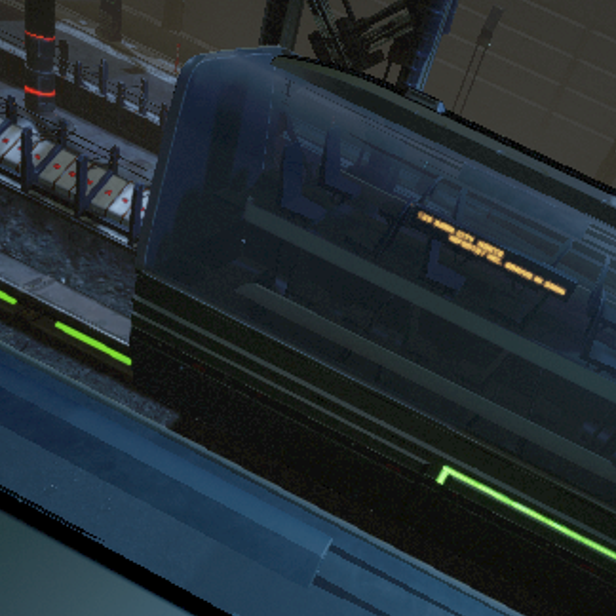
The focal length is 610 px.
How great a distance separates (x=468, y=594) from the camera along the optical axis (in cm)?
894

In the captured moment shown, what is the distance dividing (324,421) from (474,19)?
18.4 metres

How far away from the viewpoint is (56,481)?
9.26 m

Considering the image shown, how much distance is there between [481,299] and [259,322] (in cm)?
310

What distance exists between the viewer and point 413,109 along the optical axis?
23.0 feet

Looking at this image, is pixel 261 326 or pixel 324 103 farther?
pixel 324 103

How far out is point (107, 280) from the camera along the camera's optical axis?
12.7 meters

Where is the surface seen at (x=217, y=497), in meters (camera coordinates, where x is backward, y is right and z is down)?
(-2.75, -0.38, 0.84)

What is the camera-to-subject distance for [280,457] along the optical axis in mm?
9057

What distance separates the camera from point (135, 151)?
16.3 meters

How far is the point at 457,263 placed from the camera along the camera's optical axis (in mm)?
8410

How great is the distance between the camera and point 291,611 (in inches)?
324

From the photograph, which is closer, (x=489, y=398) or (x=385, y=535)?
(x=489, y=398)

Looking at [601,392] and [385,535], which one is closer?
[601,392]

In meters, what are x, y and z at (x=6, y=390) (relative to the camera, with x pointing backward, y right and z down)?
(-3.01, -1.31, 0.39)

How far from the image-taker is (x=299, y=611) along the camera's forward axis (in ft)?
27.0

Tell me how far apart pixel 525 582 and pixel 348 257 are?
17.1 feet

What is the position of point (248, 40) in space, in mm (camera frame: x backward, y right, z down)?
(-25835, -2073, -10478)

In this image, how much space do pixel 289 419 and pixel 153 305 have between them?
7.68 feet

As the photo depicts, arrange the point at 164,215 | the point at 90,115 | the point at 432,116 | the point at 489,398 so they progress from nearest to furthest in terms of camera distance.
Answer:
1. the point at 432,116
2. the point at 489,398
3. the point at 164,215
4. the point at 90,115

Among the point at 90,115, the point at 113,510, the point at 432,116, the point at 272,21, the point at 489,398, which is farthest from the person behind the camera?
the point at 90,115

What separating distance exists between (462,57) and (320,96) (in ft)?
19.8

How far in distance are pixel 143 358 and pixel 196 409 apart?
1.04 m
